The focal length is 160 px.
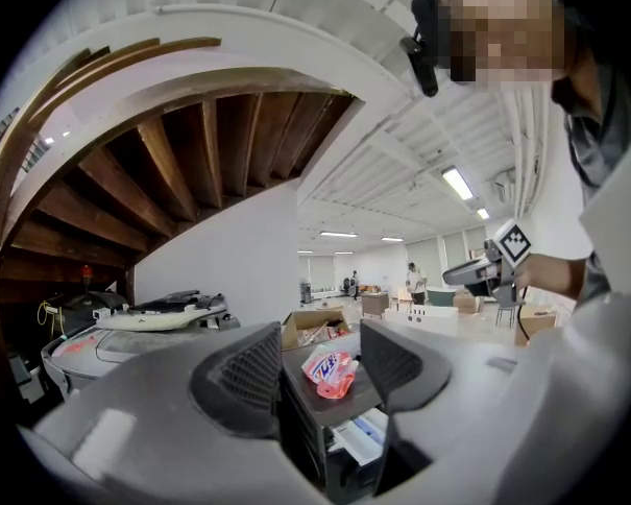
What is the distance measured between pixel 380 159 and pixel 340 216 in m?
1.881

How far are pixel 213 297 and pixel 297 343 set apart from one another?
706 millimetres

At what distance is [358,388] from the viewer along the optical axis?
17.20 inches

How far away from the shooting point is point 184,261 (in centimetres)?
122.9

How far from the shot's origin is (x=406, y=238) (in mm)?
5393

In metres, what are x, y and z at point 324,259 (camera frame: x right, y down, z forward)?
(0.389, 0.283, 6.485)

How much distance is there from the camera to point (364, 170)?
1952mm

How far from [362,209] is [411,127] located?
203.6 cm

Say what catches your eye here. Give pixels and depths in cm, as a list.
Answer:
- bag (330, 369): 47.1 cm

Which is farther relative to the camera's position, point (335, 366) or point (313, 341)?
point (313, 341)

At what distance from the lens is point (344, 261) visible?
666.7 cm

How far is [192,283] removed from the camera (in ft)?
4.097

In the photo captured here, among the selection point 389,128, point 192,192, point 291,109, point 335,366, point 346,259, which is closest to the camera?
point 335,366

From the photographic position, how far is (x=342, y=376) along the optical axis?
0.435 m

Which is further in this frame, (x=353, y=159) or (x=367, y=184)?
(x=367, y=184)

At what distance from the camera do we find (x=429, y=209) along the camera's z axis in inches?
124.13

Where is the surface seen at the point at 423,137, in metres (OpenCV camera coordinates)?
(1.196, -1.261, 1.274)

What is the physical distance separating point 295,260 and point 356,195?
169.1cm
